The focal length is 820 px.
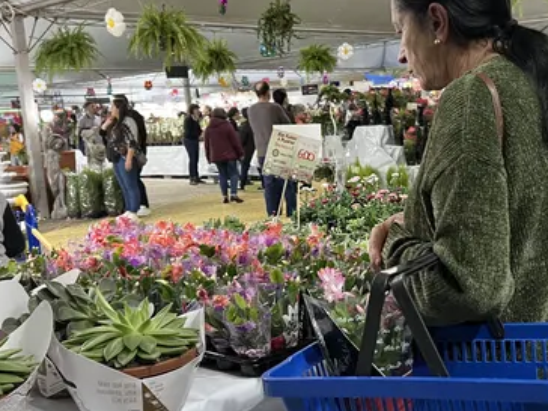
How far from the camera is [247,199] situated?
1080 centimetres

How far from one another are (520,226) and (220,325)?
61cm

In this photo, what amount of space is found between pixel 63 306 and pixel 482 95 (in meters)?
0.80

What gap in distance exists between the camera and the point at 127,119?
949 cm

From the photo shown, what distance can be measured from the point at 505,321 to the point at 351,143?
4.22 meters

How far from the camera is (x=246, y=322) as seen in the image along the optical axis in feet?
5.06

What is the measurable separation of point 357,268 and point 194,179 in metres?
12.6

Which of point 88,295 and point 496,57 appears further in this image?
point 88,295

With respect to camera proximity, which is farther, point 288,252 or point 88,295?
point 288,252

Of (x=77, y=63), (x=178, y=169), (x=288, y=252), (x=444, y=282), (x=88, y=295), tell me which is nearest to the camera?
(x=444, y=282)

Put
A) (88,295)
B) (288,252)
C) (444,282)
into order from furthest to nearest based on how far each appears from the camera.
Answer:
(288,252) → (88,295) → (444,282)

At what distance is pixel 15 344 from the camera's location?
4.36 feet

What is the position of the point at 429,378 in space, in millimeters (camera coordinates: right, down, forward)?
(214, 239, 1109)

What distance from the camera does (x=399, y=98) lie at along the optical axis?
748 centimetres

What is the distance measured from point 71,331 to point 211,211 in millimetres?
7633

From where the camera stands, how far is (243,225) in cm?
264

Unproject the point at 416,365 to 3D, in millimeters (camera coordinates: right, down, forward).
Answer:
(265, 299, 1508)

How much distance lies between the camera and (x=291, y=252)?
2000mm

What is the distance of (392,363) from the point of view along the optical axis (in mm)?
1395

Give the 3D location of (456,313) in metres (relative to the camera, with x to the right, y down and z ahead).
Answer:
(0.30, 0.18, 1.31)

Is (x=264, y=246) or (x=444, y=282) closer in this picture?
(x=444, y=282)

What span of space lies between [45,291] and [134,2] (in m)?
10.7

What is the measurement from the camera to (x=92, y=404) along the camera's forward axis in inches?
52.6
